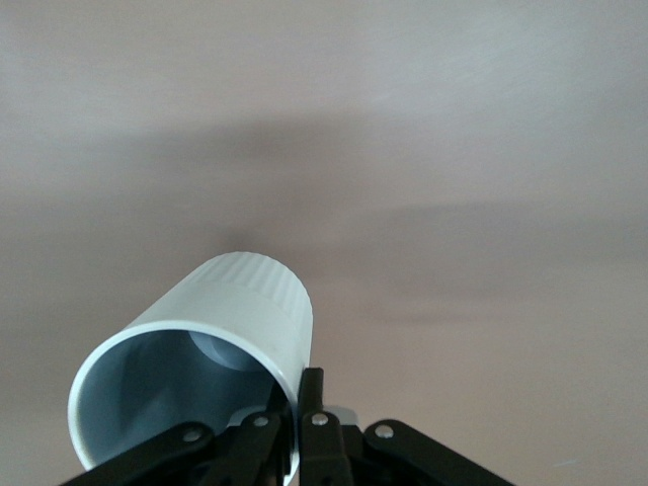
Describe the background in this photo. The background is a plain, pale beige-grey surface with soft, blurry shadows.
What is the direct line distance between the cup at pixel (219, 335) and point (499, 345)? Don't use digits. Twenty-nine centimetres.
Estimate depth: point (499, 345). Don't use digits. Thirty-five centimetres.
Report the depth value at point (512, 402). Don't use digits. Thirty-seven centimetres.
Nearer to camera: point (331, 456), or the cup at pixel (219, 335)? Point (331, 456).
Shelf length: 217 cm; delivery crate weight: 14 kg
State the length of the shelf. 217 cm
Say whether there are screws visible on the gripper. Yes, there are.
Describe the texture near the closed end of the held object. It has a band of fine parallel ridges running around it.
